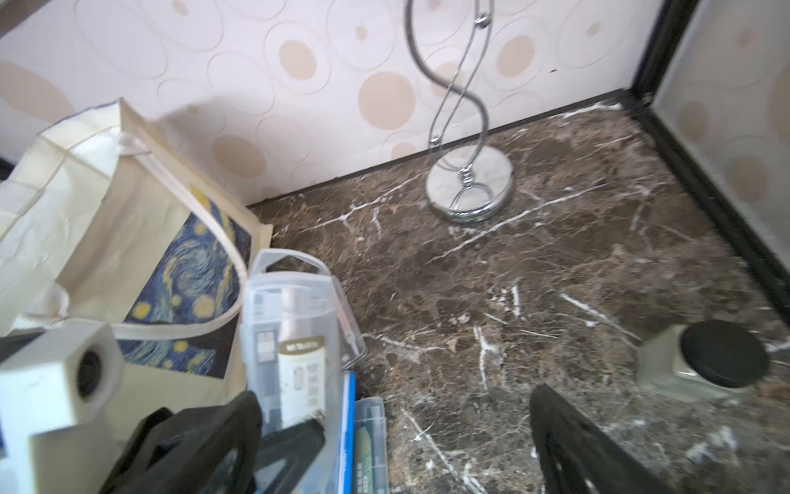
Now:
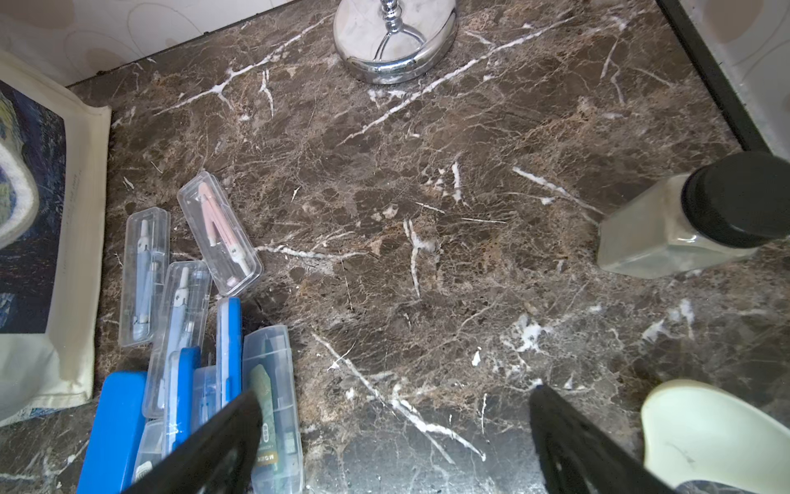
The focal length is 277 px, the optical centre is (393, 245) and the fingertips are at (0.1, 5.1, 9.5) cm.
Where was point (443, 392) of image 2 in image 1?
[507, 477]
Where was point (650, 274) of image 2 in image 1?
[684, 398]
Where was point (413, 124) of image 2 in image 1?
[481, 253]
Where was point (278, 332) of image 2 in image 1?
[376, 403]
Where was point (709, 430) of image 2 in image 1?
out of view
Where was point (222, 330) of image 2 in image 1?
[343, 395]
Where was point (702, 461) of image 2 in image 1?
out of view
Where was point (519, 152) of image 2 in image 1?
[566, 282]
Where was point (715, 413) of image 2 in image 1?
out of view
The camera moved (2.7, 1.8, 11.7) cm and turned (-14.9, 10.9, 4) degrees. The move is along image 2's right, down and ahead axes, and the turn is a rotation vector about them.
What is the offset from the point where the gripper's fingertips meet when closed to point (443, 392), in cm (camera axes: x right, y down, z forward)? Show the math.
In image 1: (507, 477)
Lens distortion: small, but non-square pixels can throw off triangulation
Depth by eye ≈ 22.9 cm
Right of the camera ≈ 4.1 cm
Down from the camera ≈ 11.4 cm
From the fingertips = (right, down, depth) − fingertips = (4.1, 11.4, 22.9) − (0.1, 5.1, 9.5) = (4.0, 6.3, 13.4) cm
Between the fingers? no
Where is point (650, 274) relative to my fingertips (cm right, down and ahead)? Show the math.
In image 1: (684, 398)
Lens distortion: small
With the camera's turn undone = (684, 398) rotated by (14.9, -10.9, -4) degrees = (579, 285)
Disparity in x = 579 − 650 = -71 px
Pixels from centre = 579 − 393 = 186 px
Depth = (focal length × move right − pixels from centre × move ahead) ÷ disparity = (277 × 2.7 − 186 × 11.7) ÷ (-71) = (747.9 − 2176.2) ÷ (-71) = -1428.3 ÷ (-71) = 20.1 cm
Right of the camera = (x − centre x) × depth ÷ focal length = (650 − 393) × 20.1 ÷ 277 = 18.6 cm
Down from the camera = (y − centre y) × depth ÷ focal length = (274 − 245) × 20.1 ÷ 277 = 2.1 cm
From the fingertips = (right, down, depth) − fingertips = (18.6, 2.1, 20.1) − (0.1, 5.1, 9.5) = (18.5, -3.0, 10.6) cm
Between the fingers? no
